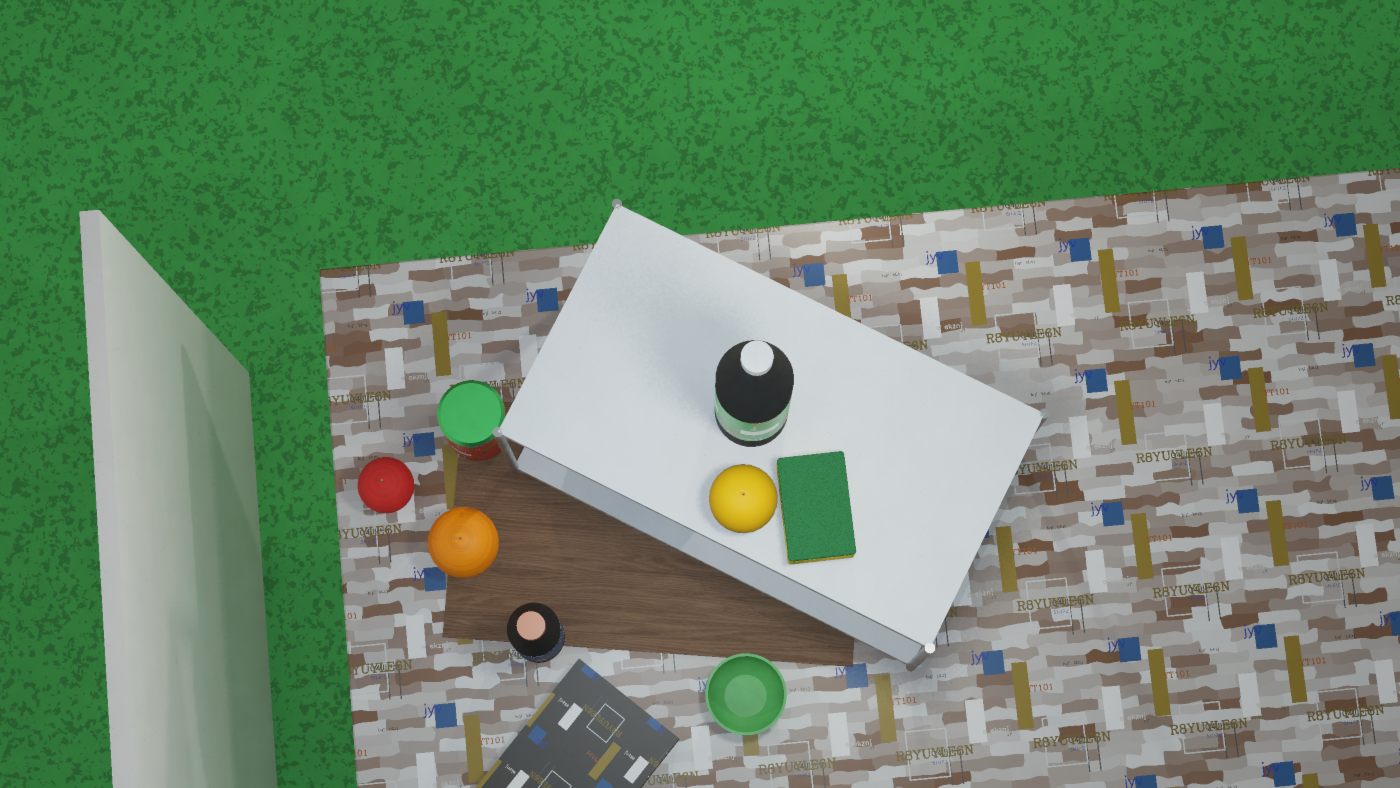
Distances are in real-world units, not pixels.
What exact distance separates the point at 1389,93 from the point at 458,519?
61.38 inches

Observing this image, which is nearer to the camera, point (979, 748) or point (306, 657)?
point (979, 748)

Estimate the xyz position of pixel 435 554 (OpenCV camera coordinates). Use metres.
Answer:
(-0.290, 0.176, 2.965)

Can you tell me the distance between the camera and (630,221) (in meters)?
2.821

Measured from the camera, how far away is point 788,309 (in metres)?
2.804

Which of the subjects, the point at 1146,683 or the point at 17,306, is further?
the point at 17,306

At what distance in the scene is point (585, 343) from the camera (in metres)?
2.799

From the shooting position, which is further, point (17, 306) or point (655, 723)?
point (17, 306)

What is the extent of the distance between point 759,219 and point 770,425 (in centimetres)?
109.2

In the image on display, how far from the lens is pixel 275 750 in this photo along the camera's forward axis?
11.812 feet

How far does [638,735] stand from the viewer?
295.7 centimetres

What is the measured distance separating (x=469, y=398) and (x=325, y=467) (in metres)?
0.775

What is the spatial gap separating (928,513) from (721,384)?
0.307 meters

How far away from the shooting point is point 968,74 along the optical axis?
12.335 ft

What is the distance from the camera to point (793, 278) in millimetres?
3079

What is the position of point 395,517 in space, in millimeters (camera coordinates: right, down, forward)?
(-342, 139, 3032)

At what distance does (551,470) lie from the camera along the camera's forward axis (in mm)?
3025
